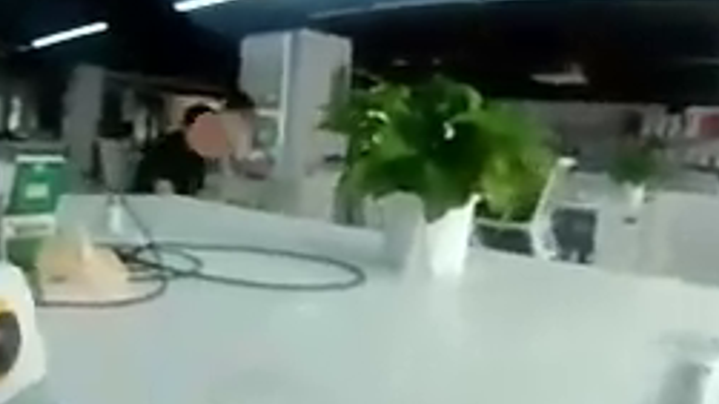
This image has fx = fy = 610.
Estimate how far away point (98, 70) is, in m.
5.508
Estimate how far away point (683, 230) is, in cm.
107.0
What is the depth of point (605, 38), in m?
4.820
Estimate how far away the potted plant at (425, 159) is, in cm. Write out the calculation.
Real size ≈ 25.6 cm
Edges: (350, 95), (476, 203)
Size in the image = sqrt((476 - 350)^2 + (203 - 95)^2) = 166 px
Distance from the camera = focal length * real size / size in the image = 610 * 25.6 / 166 = 94.1 cm
